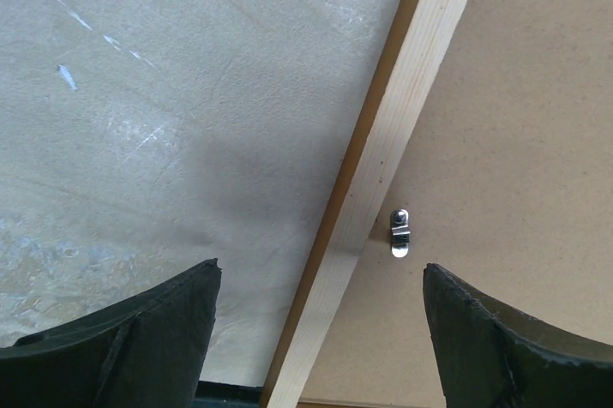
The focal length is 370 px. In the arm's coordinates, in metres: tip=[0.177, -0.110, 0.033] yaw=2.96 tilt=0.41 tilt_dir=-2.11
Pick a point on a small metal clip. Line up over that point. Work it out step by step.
Small metal clip: pixel (400, 216)
Going straight down, the gripper lands at: (317, 244)
Offset right in the image ≈ 0.038 m
Offset up in the image ≈ 0.010 m
Image right, in the arm's axes = (cos(yaw), sin(yaw)) = (cos(2.96), sin(2.96)) = (-0.984, 0.181)
Image up, in the arm's axes = (-sin(yaw), cos(yaw)) = (-0.181, -0.984)
Move = offset right * image right + offset up * image up = 0.038 * (-0.984, 0.181) + 0.010 * (-0.181, -0.984) = (-0.039, -0.003) m
New position = tip + move = (0.177, -0.110) + (-0.039, -0.003) = (0.138, -0.113) m
Distance to move = sqrt((-0.039)^2 + (-0.003)^2) = 0.039 m
Lined up before moving (within 0.02 m)? 0.039 >= 0.02, so no
